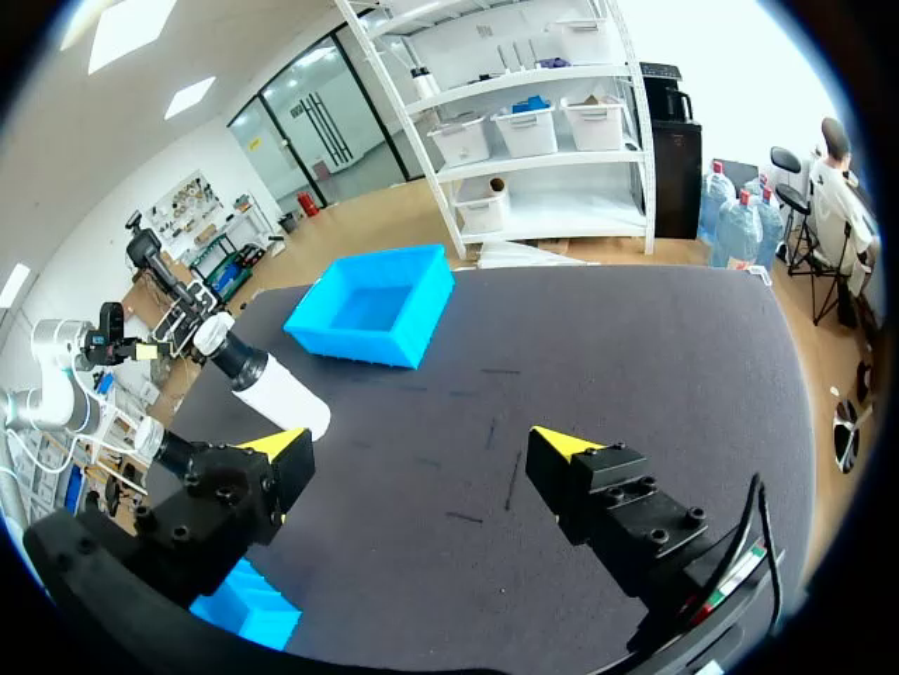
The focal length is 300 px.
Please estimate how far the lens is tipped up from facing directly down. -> 45 degrees
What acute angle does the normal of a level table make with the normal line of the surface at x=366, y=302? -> 3 degrees
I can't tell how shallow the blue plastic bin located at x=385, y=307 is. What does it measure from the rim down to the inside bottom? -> 0.068 metres
